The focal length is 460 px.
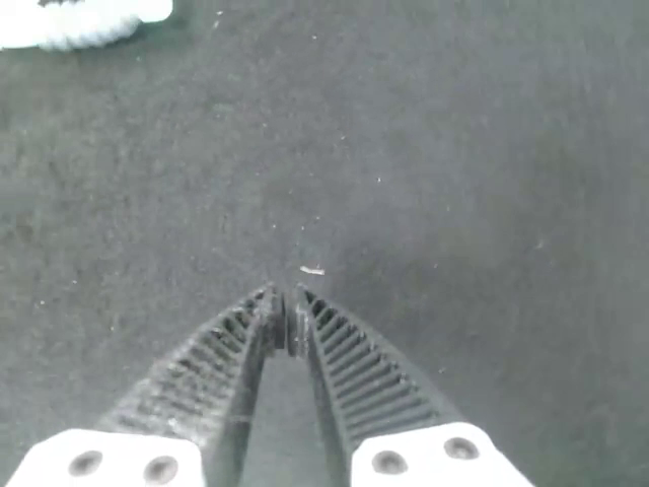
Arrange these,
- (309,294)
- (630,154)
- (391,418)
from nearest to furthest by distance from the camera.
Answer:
(391,418) < (309,294) < (630,154)

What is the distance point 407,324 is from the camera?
0.161 metres

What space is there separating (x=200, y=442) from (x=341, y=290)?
92 millimetres

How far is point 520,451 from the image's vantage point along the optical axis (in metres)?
0.154

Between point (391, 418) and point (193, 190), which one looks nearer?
point (391, 418)

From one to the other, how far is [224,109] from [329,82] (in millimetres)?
41

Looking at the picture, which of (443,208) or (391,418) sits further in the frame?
(443,208)

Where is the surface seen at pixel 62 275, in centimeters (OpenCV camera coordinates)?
(-9.0, 1.3, 16.3)

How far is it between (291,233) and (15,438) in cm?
11.4

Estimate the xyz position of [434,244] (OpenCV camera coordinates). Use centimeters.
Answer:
(4.2, 0.2, 16.7)

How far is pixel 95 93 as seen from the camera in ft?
0.578

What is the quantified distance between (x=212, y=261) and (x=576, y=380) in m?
0.133

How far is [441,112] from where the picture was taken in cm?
17.6

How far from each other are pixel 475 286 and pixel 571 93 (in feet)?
0.277

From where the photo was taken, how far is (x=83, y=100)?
0.176m

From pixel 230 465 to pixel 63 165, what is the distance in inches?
5.27

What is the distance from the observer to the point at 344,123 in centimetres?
17.4

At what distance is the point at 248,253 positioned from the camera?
0.165 meters

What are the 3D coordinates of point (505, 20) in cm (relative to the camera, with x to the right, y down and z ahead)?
(7.4, -8.6, 18.3)

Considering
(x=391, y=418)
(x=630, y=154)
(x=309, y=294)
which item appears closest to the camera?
(x=391, y=418)

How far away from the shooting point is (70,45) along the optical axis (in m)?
0.177

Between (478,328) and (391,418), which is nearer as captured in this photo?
(391,418)

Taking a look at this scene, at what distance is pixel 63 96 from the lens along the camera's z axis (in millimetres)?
176
